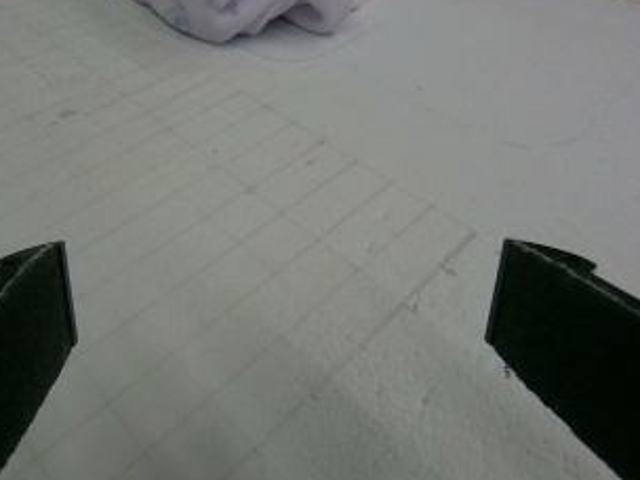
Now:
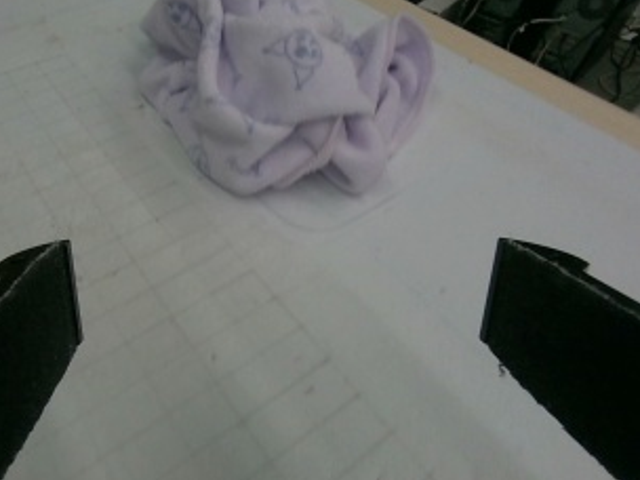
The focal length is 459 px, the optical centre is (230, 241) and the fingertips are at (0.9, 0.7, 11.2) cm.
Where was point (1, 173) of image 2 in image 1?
out of view
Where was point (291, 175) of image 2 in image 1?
[265, 14]
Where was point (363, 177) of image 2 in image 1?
[333, 13]
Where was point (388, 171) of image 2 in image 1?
[354, 17]
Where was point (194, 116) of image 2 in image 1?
out of view
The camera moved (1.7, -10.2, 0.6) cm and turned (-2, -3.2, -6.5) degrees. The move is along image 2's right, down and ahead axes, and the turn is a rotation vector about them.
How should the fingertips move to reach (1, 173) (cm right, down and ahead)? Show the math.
Match in image 1: out of view, so can't triangulate
Depth ≈ 27.9 cm
Right of the camera ≈ -14.1 cm
Down from the camera ≈ -4.2 cm
Offset = (right, down, depth) − fingertips = (-14.1, -4.2, 27.9) − (0.9, 0.7, 11.2) = (-15.0, -4.9, 16.7) cm
Is that point where the fingertips would close? no
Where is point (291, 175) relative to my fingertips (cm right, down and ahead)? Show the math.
Match in image 1: (265, 14)
Lens distortion: small
Corrected for the turn = (265, 14) rotated by (2, 3.2, 6.5) degrees = (319, -1)
Parallax in y = -1 − 175 = -176 px
Pixels from centre = -1 − 241 = -242 px
Depth = (focal length × move down − pixels from centre × move ahead) ÷ parallax = (459 × (-10.2) − (-242) × 0.6) ÷ (-176) = (-4681.8 − (-145.2)) ÷ (-176) = -4536.6 ÷ (-176) = 25.8 cm
Right of the camera = (x − centre x) × depth ÷ focal length = (291 − 230) × 25.8 ÷ 459 = 3.4 cm
Down from the camera = (y − centre y) × depth ÷ focal length = (175 − 241) × 25.8 ÷ 459 = -3.7 cm
Offset = (right, down, depth) − fingertips = (3.4, -3.7, 25.8) − (0.9, 0.7, 11.2) = (2.5, -4.4, 14.6) cm
Is that point where the fingertips would close? no
